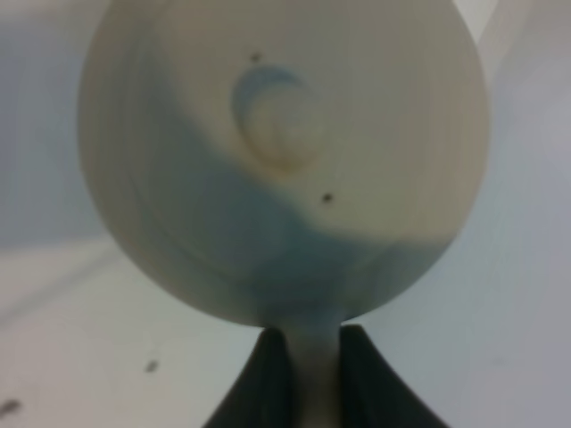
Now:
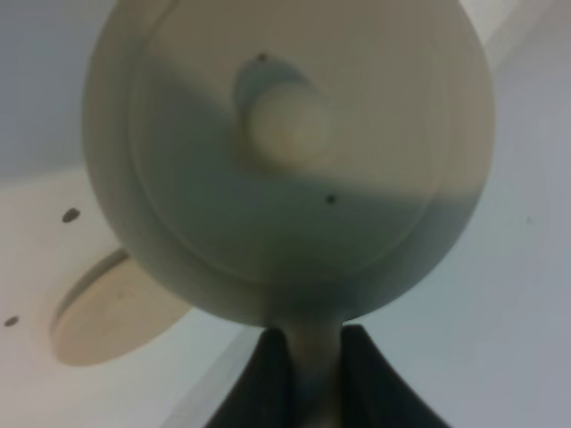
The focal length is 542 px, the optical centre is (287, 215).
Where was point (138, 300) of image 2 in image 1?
out of view
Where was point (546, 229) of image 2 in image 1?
[515, 353]
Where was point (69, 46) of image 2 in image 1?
out of view
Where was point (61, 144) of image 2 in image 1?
out of view
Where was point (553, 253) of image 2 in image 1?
[530, 375]
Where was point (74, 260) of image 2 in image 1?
out of view
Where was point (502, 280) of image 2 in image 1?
[486, 410]
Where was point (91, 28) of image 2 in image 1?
out of view
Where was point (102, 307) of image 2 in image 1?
out of view
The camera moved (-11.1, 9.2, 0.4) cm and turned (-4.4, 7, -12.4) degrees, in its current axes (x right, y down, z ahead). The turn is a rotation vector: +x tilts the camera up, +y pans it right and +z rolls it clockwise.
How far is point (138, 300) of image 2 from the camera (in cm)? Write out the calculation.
Match in image 1: out of view, so can't triangulate
Depth by eye: about 31.4 cm
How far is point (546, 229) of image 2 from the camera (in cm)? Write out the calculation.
Match in image 1: (515, 353)
Lens distortion: small
With the camera's turn undone = (515, 353) rotated by (4.4, -7, 12.4) degrees = (409, 341)
Disparity in x = 409 - 546 = -137 px
Pixels from centre = 409 - 287 = 122 px
Depth = (focal length * move right - pixels from centre * move ahead) / disparity = (542 * (-11.1) - 122 * 0.4) / (-137) = (-6016.2 - 48.8) / (-137) = -6065 / (-137) = 44.3 cm
